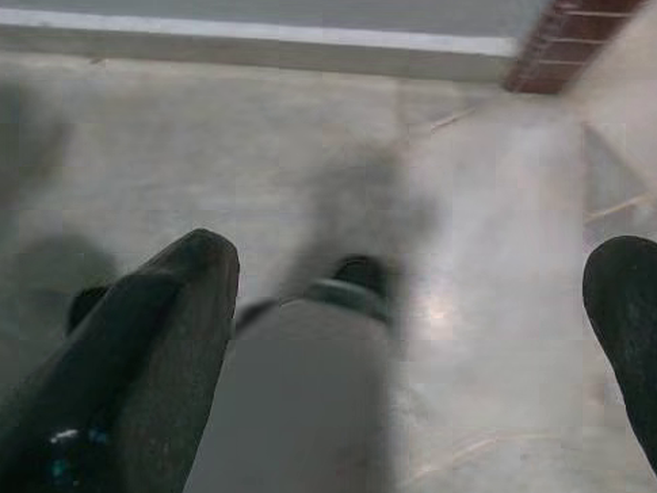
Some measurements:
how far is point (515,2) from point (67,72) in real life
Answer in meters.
0.540 m
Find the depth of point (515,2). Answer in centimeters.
46.2 cm
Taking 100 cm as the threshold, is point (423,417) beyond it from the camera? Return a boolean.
False
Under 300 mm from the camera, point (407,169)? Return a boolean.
False
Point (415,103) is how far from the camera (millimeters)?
640 mm
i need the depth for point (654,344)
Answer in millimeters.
77 mm
